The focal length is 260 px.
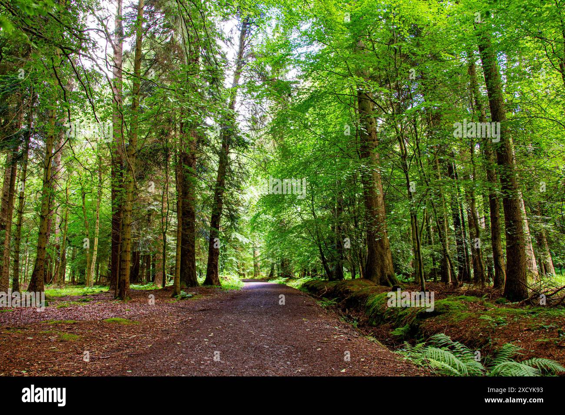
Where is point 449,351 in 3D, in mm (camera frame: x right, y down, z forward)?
(2481, 2145, 3844)

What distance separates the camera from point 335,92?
21.6ft

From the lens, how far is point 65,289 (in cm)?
1434

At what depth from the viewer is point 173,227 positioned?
14.5m

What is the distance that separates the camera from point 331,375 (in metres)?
3.32

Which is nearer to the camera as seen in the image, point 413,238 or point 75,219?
point 413,238

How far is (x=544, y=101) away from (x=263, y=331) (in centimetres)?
977

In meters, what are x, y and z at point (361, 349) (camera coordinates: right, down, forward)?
(1.36, 2.44, 4.43)

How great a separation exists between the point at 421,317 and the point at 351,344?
186 cm

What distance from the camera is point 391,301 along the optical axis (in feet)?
21.9

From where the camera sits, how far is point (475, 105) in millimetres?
8609

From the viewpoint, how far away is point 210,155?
14.9 m

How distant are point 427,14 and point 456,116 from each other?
2697 millimetres

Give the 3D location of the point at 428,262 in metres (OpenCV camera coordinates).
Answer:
(6.62, 2.51, 11.75)

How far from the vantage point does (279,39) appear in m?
8.15

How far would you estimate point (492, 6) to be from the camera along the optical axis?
16.3 feet

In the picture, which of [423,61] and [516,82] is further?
[516,82]

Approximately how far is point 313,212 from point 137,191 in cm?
815

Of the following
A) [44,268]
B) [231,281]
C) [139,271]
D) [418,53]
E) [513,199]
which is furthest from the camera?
[231,281]

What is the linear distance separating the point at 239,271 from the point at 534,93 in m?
35.9

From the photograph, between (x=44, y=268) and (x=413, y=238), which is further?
(x=44, y=268)

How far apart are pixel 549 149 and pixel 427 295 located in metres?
6.49

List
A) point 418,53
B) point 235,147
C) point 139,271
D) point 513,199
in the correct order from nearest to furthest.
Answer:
point 418,53 < point 513,199 < point 235,147 < point 139,271
